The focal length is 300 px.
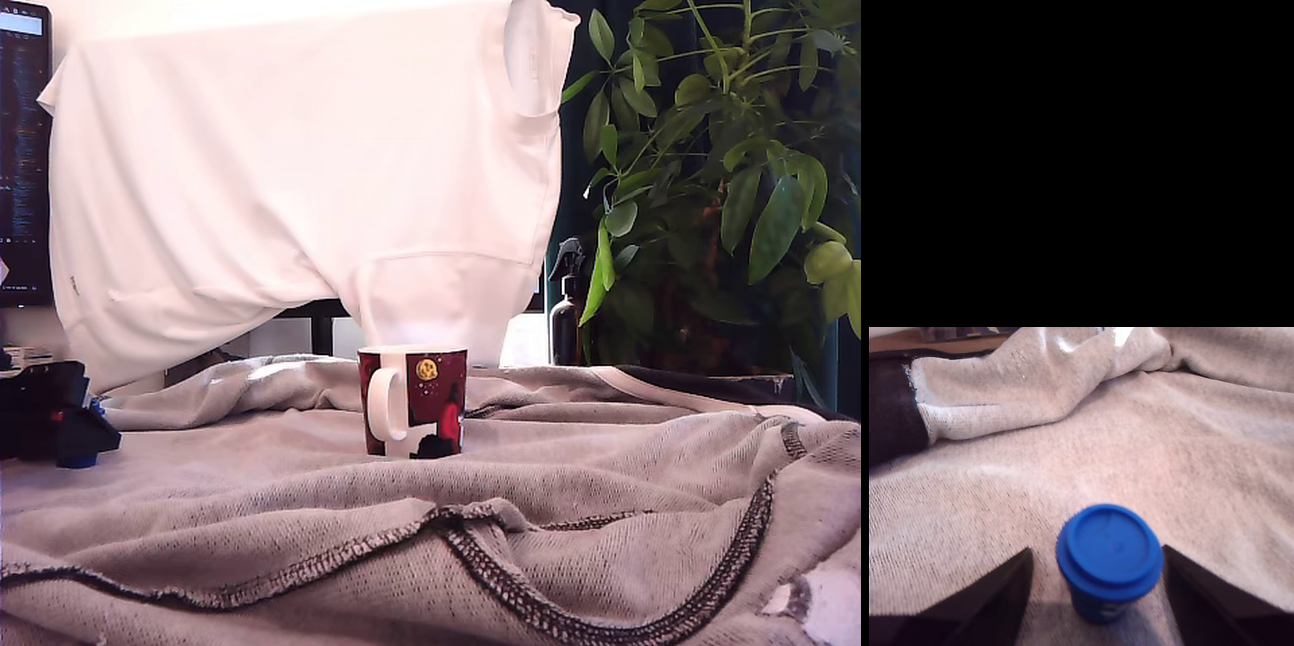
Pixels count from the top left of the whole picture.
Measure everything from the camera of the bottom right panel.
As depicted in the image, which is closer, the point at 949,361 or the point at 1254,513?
the point at 1254,513

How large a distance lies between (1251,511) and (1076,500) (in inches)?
3.75

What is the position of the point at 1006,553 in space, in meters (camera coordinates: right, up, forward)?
(-0.035, -0.031, 0.135)

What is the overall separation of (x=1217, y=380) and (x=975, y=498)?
234mm

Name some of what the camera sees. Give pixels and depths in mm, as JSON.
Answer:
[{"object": "blue coffee capsule", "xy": [1108, 553], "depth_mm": 92}]

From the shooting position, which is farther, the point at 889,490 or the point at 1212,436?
the point at 1212,436

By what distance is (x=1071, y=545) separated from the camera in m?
0.09

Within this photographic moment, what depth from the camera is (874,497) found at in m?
0.16

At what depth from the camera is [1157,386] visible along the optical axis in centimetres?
26.4

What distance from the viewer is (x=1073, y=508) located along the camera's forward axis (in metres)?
0.15

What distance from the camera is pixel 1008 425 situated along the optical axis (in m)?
0.20

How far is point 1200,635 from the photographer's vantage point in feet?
0.31

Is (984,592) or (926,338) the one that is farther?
(926,338)

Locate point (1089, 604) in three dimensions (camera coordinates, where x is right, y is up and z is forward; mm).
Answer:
(2, -38, 97)

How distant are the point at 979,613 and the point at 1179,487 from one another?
128 millimetres

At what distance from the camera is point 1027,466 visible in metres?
0.18

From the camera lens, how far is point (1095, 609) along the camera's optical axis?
9.9 centimetres

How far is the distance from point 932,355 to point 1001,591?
0.807 ft
